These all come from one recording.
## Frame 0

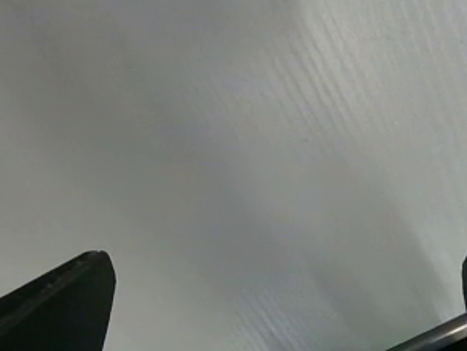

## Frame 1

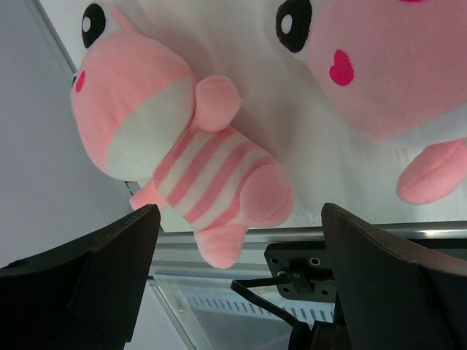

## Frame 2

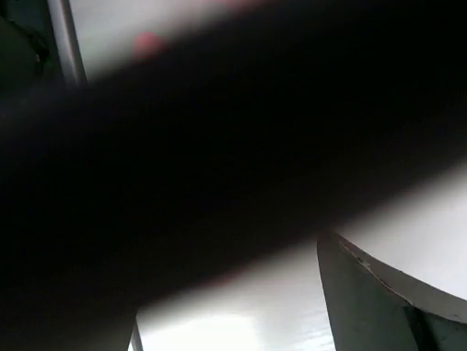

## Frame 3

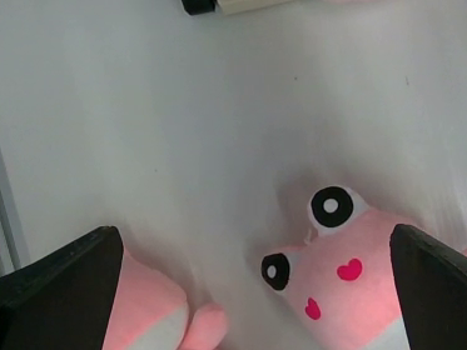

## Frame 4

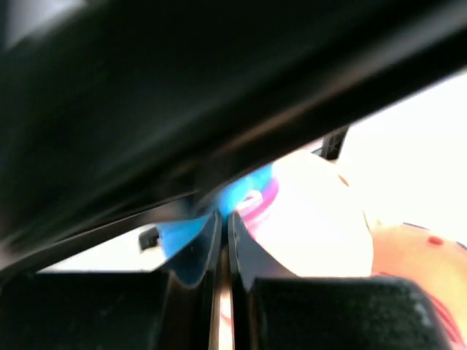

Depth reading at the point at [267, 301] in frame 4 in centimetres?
3.3
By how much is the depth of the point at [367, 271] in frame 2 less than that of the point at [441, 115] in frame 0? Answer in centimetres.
17.6
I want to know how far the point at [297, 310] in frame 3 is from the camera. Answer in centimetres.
33.7
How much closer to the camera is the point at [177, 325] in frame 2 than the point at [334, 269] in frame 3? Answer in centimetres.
7.3
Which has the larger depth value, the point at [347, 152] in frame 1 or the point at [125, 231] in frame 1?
point at [347, 152] in frame 1
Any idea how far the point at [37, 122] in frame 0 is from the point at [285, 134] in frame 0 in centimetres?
10.4
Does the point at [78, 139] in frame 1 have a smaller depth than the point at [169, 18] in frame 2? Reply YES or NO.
NO
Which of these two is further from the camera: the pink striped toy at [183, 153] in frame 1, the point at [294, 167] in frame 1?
point at [294, 167] in frame 1
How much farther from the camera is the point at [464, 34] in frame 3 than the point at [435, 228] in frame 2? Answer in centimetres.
14.6
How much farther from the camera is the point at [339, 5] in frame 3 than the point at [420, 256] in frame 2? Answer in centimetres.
16.2
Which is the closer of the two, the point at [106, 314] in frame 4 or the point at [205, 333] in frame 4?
point at [106, 314] in frame 4
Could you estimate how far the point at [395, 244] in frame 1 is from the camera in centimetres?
9.0
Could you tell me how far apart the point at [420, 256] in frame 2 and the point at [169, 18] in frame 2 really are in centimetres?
22.8
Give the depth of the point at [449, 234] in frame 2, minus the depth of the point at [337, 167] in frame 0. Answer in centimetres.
-6.0
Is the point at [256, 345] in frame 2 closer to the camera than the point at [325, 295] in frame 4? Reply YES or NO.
NO
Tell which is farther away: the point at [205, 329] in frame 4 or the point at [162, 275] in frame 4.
point at [205, 329] in frame 4
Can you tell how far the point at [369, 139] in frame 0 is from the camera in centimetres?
27.4
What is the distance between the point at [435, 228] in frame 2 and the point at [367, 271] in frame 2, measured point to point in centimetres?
15.4
